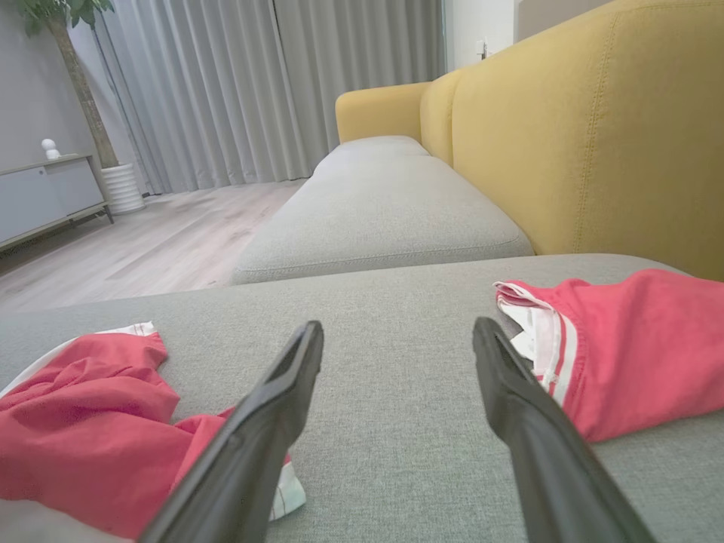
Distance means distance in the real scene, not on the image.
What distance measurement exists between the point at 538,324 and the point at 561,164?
43.4 centimetres

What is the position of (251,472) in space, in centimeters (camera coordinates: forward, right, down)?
(6.6, -2.0, 3.6)

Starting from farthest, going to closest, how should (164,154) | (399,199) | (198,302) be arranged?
(164,154) > (399,199) > (198,302)

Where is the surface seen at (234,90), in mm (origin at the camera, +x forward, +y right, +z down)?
(3499, -1117, -1594)

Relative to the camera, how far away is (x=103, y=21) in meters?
3.321

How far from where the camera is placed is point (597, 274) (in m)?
0.394

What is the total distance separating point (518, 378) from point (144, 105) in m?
4.301

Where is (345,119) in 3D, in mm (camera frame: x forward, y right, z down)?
(2760, -115, -1081)

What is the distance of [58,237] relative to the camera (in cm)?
273.1

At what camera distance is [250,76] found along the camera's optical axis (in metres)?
3.430

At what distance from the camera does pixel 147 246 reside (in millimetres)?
2163

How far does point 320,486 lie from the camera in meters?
0.195

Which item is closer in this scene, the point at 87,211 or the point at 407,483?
the point at 407,483

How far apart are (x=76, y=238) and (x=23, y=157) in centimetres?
61.6

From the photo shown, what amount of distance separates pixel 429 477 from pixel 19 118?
3.461m

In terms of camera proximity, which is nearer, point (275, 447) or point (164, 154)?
point (275, 447)

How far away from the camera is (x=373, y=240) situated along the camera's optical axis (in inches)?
25.98

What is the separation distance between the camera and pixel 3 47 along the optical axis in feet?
8.219

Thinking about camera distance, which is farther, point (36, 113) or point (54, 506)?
point (36, 113)

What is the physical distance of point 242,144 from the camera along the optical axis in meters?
3.663

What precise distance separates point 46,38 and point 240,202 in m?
1.745

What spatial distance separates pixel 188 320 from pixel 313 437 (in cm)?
22.6

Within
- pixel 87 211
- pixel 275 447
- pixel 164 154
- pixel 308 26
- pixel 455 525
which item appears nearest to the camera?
pixel 275 447
